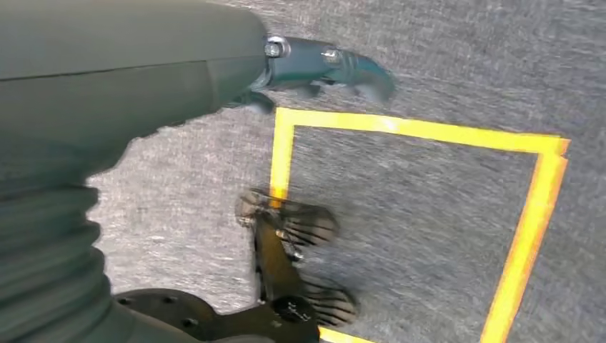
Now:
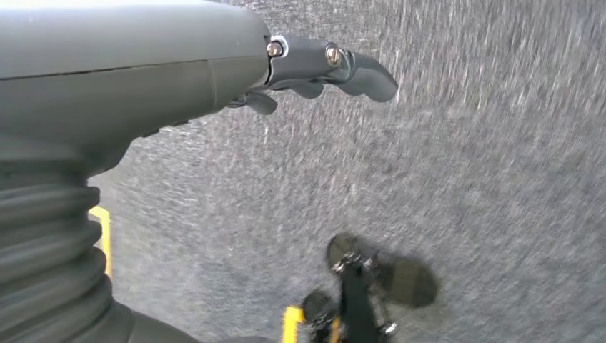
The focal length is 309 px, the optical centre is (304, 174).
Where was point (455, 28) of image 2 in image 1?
out of view
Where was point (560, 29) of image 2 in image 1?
out of view
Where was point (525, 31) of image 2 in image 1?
out of view
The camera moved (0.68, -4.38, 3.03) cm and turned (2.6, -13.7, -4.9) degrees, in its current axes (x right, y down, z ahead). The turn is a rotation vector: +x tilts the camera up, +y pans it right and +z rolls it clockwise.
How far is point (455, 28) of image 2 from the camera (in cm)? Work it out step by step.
In image 1: out of view, so can't triangulate
Depth by eye ≈ 42.7 cm
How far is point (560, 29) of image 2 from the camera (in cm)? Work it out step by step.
In image 1: out of view, so can't triangulate
Depth by eye ≈ 37.8 cm
